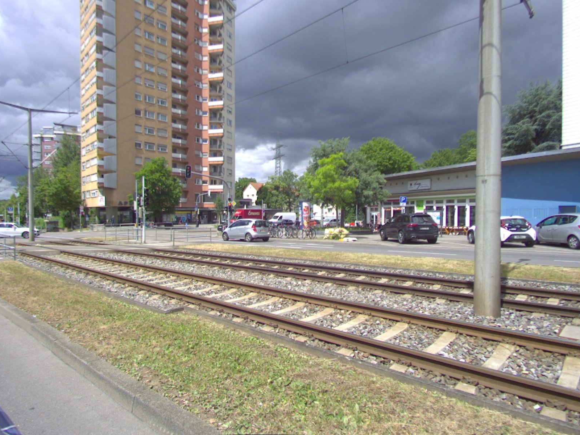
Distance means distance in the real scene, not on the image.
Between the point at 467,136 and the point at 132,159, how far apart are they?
6333cm

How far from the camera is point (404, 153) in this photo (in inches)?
2291

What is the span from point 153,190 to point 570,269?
2004 inches

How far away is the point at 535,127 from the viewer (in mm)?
48428

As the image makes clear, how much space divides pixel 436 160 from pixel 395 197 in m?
36.1

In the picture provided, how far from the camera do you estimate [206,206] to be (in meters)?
73.5

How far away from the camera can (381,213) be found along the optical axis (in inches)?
1688

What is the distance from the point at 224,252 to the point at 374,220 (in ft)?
108

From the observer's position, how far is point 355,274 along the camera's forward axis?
10.3 metres

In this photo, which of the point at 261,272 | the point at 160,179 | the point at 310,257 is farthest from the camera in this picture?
the point at 160,179

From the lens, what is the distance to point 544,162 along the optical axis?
87.3 ft

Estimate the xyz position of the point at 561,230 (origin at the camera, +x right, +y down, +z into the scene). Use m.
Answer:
(12.70, 0.59, 17.91)

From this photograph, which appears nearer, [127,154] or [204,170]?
[127,154]

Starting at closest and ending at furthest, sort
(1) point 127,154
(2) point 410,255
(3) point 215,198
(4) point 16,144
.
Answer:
1. (2) point 410,255
2. (4) point 16,144
3. (1) point 127,154
4. (3) point 215,198

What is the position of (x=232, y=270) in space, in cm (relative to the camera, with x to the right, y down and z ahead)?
(-182, 162, 1131)

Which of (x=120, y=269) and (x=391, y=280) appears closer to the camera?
(x=391, y=280)

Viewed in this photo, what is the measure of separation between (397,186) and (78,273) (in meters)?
35.4

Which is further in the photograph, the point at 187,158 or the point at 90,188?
the point at 187,158

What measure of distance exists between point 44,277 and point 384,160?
5331 centimetres

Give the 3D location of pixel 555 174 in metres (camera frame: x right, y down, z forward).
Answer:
(18.12, -2.82, 26.04)

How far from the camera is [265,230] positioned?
970 inches

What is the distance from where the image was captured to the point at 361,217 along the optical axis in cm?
5251

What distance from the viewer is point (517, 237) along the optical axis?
17935 mm
